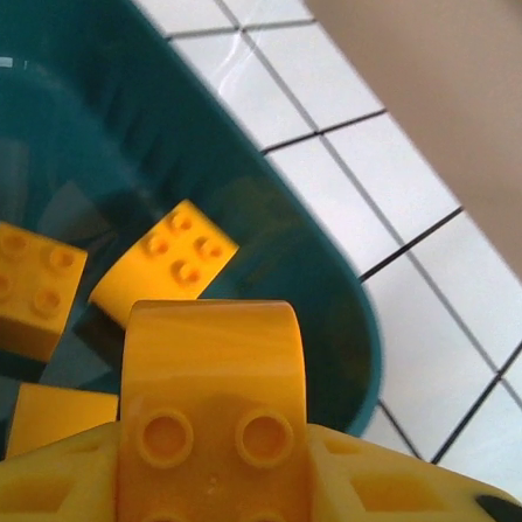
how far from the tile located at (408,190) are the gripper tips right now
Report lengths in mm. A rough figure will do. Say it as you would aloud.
Three hundred seven millimetres.
